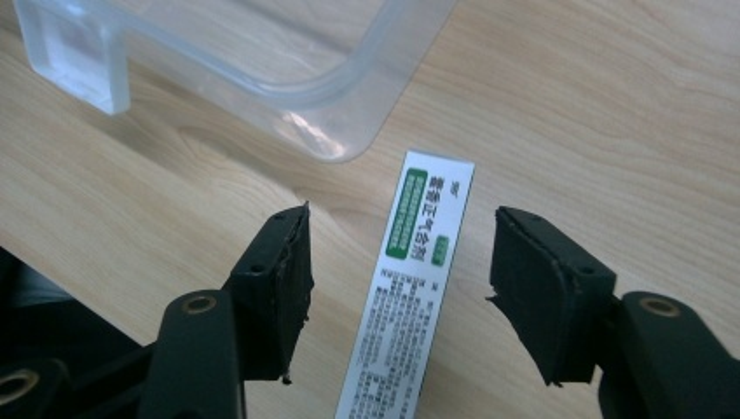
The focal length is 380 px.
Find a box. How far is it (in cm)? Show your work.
Location: (411, 288)
Opposite edges: (372, 283), (442, 300)
Apparent size = sqrt((442 - 372)^2 + (300 - 283)^2) = 72 px
True size ≈ 2.6 cm
Distance from the camera = focal length * true size / apparent size = 380 * 2.6 / 72 = 13.7 cm
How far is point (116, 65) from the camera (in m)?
0.199
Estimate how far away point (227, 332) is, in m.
0.062
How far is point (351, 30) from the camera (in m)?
0.271
